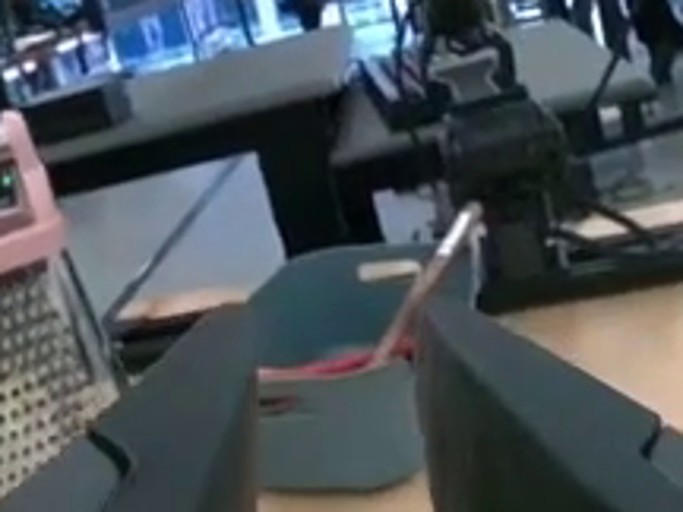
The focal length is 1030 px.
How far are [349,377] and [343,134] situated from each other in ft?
2.025

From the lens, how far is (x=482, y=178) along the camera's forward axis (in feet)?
2.529

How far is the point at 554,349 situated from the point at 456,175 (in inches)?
5.61

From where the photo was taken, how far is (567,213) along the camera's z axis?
33.46 inches

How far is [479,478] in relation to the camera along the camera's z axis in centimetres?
8.9

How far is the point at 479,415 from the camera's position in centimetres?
8.7

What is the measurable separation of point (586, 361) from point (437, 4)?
247 mm

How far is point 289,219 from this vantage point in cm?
118.0

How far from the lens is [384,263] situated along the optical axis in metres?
0.755

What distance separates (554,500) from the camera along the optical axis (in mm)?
74

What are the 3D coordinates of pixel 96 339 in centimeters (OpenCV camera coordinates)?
(-12.6, 4.2, 51.8)

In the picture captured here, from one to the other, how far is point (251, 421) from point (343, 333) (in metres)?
0.676

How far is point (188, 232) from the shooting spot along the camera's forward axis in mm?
3851

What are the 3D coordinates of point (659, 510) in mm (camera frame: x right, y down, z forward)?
(19, 15, 67)

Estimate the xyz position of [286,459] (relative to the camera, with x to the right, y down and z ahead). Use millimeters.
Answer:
(-34, 114, 595)

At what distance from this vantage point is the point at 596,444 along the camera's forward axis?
7.6 cm
